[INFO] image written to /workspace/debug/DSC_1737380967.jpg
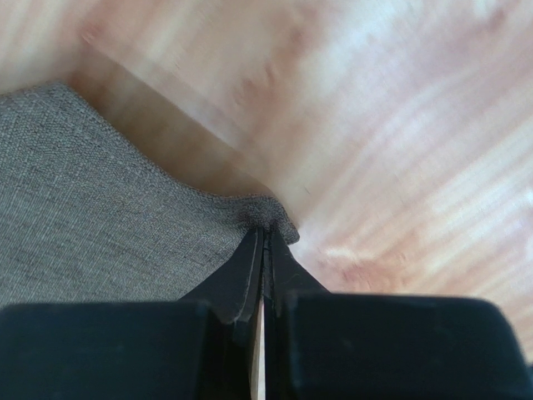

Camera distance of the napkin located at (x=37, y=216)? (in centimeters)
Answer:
15.1 cm
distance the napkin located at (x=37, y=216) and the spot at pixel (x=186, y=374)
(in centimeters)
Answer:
14.9 cm
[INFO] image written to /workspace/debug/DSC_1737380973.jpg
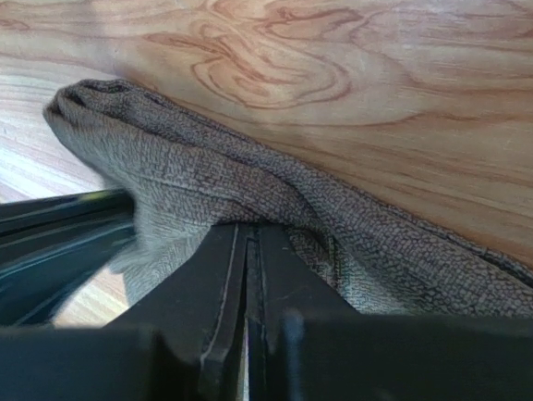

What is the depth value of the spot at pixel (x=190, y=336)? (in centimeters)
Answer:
7.4 cm
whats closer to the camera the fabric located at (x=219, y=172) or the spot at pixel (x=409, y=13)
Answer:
the spot at pixel (x=409, y=13)
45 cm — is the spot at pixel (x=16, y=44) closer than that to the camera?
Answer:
yes
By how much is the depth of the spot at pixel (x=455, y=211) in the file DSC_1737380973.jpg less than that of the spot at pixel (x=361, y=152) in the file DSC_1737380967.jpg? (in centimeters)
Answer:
2.2 cm
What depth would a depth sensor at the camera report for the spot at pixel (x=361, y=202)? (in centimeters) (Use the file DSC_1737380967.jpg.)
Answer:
14.8 cm
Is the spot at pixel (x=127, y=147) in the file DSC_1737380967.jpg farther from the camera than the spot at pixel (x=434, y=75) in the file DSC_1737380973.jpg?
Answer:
yes
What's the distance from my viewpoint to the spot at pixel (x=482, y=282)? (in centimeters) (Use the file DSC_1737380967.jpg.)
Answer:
16.5 cm
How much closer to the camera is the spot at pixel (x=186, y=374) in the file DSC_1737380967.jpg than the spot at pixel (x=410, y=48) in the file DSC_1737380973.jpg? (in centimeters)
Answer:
6.8 cm
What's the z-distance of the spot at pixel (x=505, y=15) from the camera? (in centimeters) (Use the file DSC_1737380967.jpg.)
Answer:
11.4 cm
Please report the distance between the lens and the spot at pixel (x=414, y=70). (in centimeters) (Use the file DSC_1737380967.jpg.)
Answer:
12.3 cm
